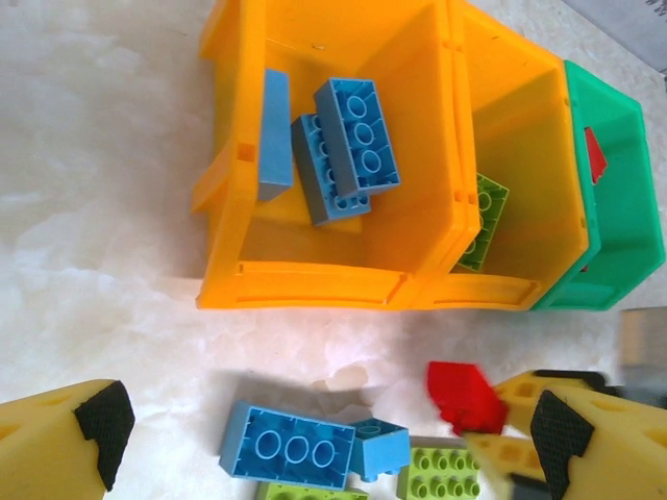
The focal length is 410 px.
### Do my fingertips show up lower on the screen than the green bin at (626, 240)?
yes

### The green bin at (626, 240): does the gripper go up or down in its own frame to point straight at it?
down

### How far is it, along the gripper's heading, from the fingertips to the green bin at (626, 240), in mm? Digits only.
252

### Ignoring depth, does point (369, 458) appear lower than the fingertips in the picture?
yes

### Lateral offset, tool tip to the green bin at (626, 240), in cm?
right: 25.6

